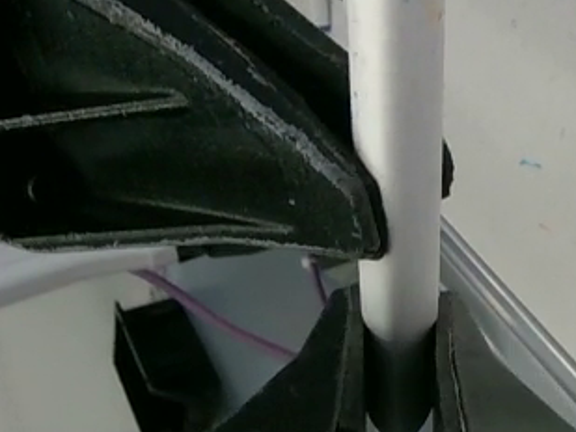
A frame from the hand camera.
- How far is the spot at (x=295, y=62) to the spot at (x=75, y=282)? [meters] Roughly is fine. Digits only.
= 0.39
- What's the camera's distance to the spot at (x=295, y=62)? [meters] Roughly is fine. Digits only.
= 0.11
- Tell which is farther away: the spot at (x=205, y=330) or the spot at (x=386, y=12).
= spot at (x=205, y=330)
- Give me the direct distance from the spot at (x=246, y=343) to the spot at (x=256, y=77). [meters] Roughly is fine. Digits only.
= 0.76
